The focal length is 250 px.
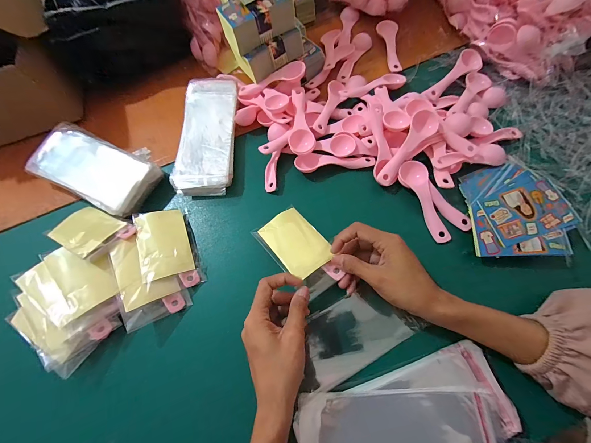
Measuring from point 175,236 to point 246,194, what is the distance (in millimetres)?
111

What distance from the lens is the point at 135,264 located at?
0.311 metres

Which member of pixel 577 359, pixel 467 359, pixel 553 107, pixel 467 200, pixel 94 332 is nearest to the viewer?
pixel 577 359

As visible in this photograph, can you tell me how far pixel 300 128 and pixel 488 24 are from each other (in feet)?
1.106

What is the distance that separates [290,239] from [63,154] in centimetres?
35.6

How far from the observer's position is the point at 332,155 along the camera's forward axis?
0.362 metres

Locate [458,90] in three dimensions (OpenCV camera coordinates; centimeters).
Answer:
(25.0, -20.2, 38.8)

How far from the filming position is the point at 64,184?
0.356 meters

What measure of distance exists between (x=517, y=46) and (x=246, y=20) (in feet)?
1.270

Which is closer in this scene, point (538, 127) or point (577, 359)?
point (577, 359)

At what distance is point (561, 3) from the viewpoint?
359 mm

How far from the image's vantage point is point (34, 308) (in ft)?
0.954

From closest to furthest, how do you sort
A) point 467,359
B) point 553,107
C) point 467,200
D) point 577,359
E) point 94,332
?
1. point 577,359
2. point 467,359
3. point 94,332
4. point 467,200
5. point 553,107

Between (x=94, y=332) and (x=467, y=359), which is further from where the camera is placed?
(x=94, y=332)

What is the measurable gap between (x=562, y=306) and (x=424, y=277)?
5.30 inches

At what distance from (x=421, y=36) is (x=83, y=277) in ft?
2.099

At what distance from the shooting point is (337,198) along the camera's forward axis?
0.364m

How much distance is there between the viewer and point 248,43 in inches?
13.83

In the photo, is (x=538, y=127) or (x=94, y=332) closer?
(x=94, y=332)

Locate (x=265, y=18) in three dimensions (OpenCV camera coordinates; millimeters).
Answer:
(-40, -272, 338)

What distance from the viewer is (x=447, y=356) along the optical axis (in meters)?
0.258

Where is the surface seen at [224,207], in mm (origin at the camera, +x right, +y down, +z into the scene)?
(-102, -20, 365)

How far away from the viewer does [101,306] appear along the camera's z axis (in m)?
0.302
